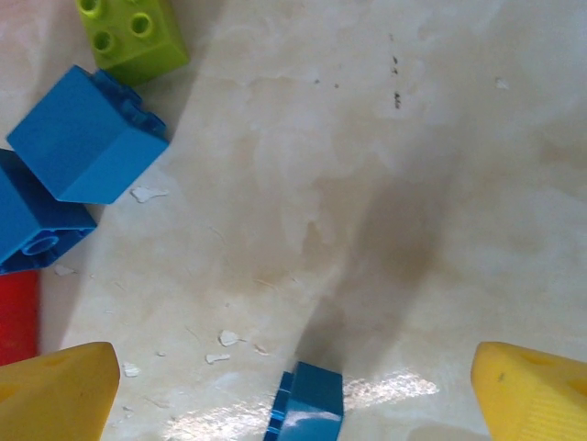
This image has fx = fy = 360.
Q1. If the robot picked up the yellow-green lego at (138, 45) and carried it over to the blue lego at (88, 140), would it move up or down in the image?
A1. Down.

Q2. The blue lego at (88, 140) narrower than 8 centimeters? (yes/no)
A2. Yes.

